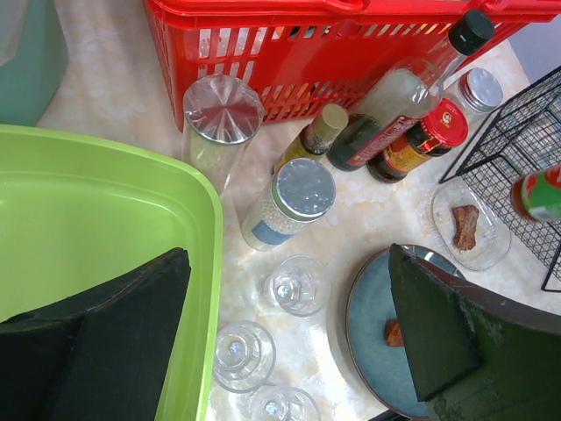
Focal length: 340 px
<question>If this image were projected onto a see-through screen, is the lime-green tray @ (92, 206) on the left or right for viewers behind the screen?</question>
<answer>right</answer>
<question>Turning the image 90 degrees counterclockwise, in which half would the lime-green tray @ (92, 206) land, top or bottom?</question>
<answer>bottom</answer>
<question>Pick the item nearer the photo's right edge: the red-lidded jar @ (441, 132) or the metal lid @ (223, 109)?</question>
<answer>the red-lidded jar</answer>
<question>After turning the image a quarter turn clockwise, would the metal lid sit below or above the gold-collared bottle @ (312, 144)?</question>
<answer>above</answer>
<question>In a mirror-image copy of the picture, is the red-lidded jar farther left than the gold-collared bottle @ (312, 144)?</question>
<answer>yes</answer>
